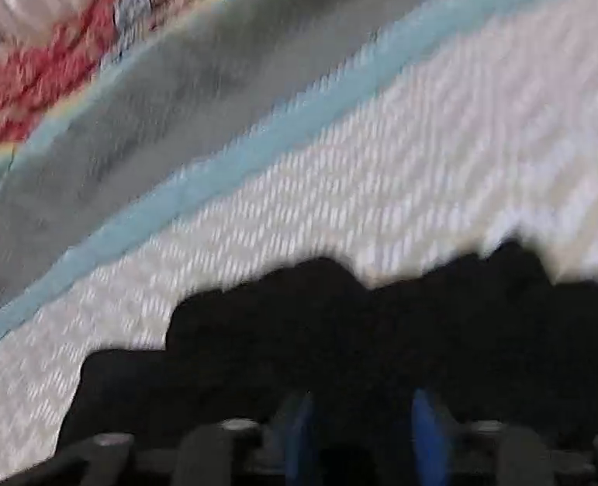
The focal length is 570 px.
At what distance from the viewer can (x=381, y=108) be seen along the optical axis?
1.485 feet

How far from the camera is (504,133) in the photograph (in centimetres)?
32.6

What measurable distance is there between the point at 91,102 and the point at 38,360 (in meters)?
0.408

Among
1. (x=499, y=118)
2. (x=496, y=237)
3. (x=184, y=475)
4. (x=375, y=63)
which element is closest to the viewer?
(x=184, y=475)

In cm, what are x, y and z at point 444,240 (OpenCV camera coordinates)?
(7.7, -0.2, 30.0)

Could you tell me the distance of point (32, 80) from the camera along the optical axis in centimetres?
113.3

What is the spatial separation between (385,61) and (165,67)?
0.344 meters

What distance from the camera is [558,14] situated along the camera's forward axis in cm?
37.6

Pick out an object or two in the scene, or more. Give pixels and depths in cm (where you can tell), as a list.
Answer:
- red floral quilt [8, 91]: 114.6 cm
- pants [395, 324]

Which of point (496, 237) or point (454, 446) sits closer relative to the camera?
point (454, 446)

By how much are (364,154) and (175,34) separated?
419 millimetres

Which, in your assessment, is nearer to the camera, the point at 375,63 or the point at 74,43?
the point at 375,63

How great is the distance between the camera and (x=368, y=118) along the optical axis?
454 millimetres

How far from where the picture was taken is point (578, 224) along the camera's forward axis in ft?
0.800

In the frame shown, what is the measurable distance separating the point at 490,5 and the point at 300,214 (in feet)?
0.801

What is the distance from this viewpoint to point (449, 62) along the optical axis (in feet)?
1.398

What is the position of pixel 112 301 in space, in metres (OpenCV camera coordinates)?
(-0.185, 0.056, 0.551)

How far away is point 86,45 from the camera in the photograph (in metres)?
1.076
